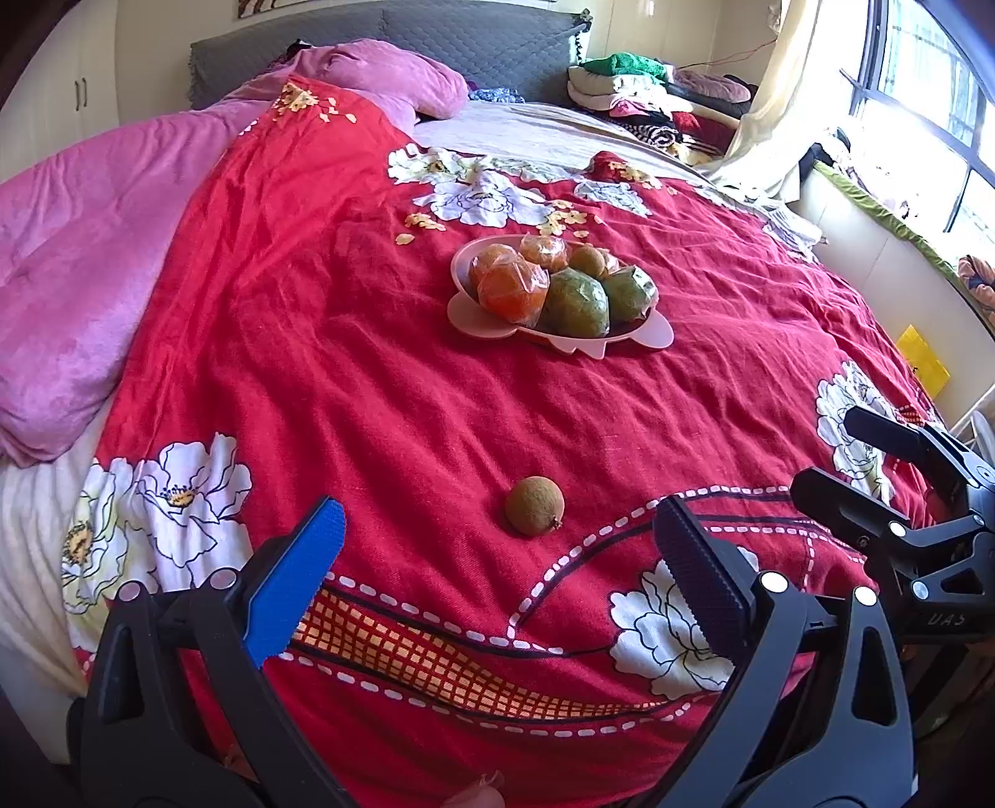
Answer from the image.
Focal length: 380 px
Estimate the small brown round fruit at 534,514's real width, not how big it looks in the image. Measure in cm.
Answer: 2.8 cm.
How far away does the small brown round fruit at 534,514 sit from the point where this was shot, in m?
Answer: 0.162 m.
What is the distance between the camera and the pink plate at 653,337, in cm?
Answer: 24.9 cm.
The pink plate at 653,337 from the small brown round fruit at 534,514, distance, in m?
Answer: 0.158 m.
